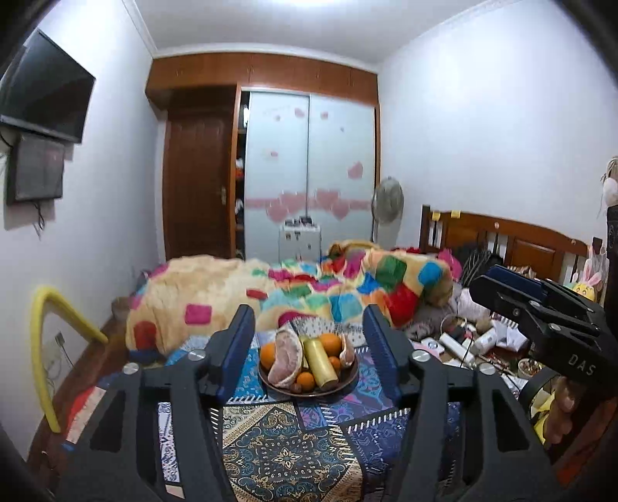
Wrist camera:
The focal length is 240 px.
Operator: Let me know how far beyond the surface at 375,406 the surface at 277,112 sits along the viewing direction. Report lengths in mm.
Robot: Depth-wise, the surface at 277,112 exceeds the surface at 375,406 by 1737 mm.
